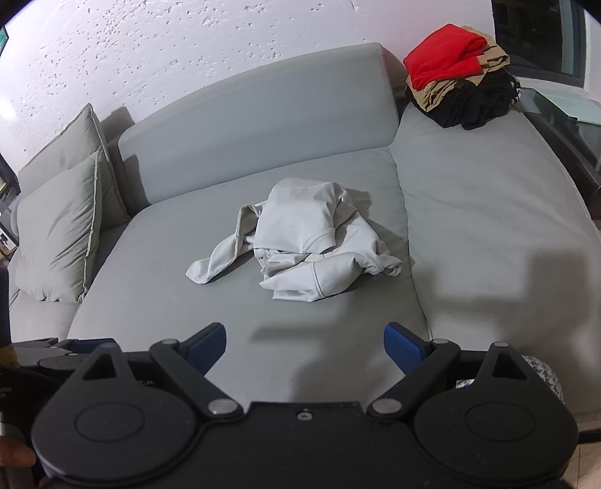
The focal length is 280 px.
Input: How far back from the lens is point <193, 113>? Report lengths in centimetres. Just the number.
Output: 66
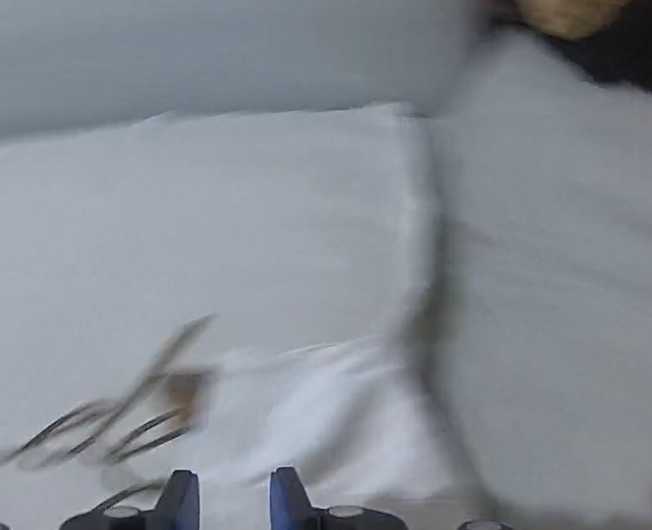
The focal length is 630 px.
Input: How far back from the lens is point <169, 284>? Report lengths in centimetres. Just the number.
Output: 39
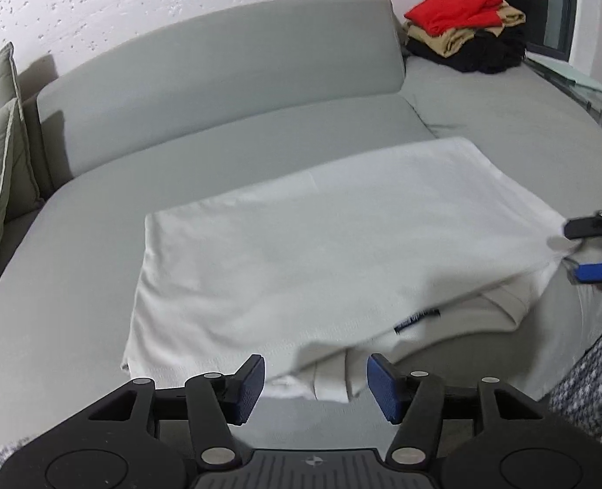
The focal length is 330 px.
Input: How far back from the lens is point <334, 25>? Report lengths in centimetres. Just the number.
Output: 58
